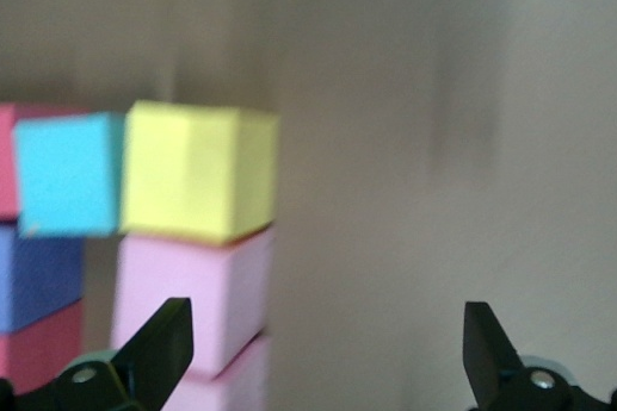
Would the tool's pointing direction hit within 3cm of the stacked cubes at (193,218)? Answer in JSON.

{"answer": false}

